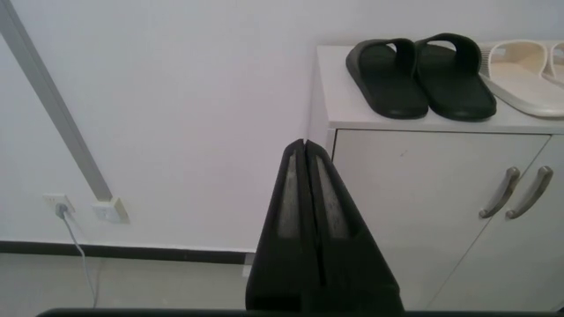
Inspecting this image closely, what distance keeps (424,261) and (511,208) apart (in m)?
0.13

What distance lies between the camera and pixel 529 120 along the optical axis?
0.884 feet

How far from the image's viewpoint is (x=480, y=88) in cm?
28.6

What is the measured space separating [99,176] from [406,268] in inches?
25.05

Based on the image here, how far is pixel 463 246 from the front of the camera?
0.38 metres

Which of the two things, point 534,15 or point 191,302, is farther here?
point 191,302

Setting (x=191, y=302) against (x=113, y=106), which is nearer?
(x=113, y=106)

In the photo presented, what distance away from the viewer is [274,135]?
0.55 meters

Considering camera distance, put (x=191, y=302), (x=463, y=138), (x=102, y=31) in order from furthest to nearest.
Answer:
(x=191, y=302), (x=102, y=31), (x=463, y=138)

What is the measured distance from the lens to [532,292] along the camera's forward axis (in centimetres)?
45.5

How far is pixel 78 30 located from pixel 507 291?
809 mm

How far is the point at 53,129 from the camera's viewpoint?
55.8 centimetres

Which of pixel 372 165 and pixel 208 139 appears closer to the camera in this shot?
pixel 372 165

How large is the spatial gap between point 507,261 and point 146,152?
649 millimetres

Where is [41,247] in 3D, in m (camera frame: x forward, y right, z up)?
(0.798, -0.672, -0.245)

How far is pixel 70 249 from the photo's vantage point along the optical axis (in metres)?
0.80

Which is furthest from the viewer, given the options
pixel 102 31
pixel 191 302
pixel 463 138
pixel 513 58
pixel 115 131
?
pixel 191 302

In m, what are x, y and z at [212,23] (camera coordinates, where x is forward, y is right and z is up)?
(0.436, -0.101, 0.214)

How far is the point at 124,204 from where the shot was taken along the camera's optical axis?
2.245 ft

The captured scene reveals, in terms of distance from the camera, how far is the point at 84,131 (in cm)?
55.9

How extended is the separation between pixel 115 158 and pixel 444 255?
627 millimetres

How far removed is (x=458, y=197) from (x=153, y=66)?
0.49 metres

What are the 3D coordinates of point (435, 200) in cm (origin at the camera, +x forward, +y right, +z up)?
(32.3, 18.0, -4.4)
